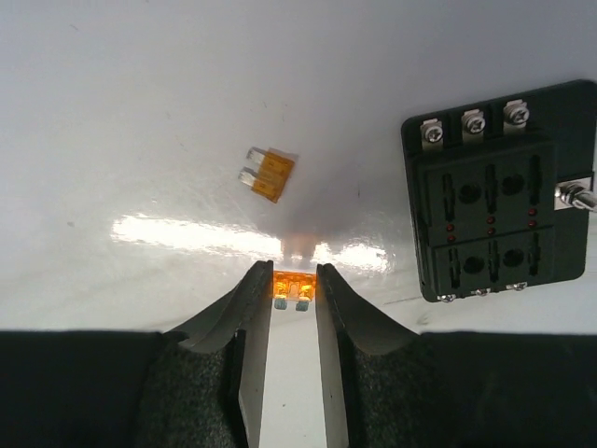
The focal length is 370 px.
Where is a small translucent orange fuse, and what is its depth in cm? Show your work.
Location: (268, 181)
Endpoints: (255, 191), (274, 152)
Size in the image = √((274 − 255)² + (191 − 152)²) = 43 px
Actual size ≈ 1.9 cm
Depth = focal length × actual size / size in the image = 370 × 1.9 / 43 = 16.3 cm
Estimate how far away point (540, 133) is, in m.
0.130
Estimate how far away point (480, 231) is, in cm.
13.9
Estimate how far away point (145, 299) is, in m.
0.184
